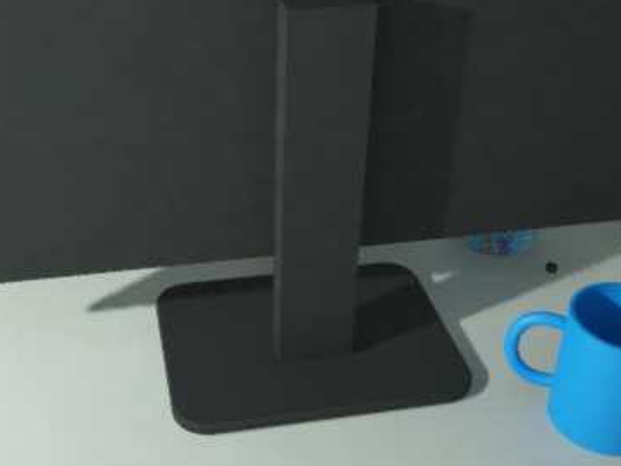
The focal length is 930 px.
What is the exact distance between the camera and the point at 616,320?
0.668 m

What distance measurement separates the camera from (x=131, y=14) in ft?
1.801

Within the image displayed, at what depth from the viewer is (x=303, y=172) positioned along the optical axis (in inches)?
23.81

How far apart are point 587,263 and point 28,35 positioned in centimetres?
52.3

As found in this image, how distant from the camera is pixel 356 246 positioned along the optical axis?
0.647 meters

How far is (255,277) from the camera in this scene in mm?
778

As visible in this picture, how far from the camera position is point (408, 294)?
2.514 ft

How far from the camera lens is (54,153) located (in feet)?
1.920

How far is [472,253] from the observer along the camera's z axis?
0.839 meters

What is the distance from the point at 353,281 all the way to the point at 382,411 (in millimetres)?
94

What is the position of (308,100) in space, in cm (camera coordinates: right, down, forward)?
(-0.1, -8.2, 57.8)

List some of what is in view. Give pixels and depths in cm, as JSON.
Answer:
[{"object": "mug", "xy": [604, 377], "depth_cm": 60.8}, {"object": "monitor", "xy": [231, 43], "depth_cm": 57.4}]

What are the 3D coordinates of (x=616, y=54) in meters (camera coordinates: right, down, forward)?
(0.209, -0.122, 0.643)
